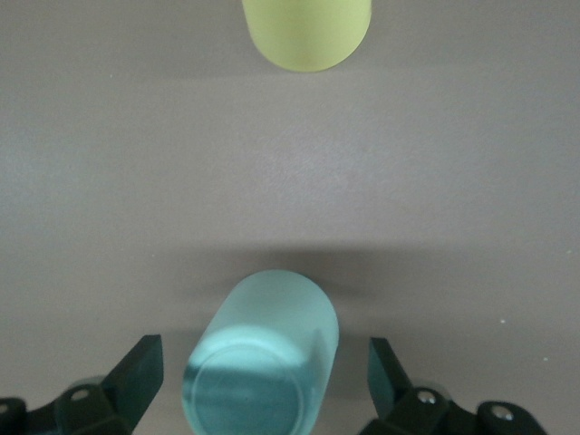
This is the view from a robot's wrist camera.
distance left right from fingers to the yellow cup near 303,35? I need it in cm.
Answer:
1.7 centimeters to the right
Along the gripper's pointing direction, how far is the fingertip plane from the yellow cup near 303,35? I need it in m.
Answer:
0.031 meters
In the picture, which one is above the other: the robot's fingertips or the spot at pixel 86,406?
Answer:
the robot's fingertips
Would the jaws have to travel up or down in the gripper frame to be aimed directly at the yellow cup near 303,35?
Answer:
up
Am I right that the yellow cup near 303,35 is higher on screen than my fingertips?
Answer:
yes
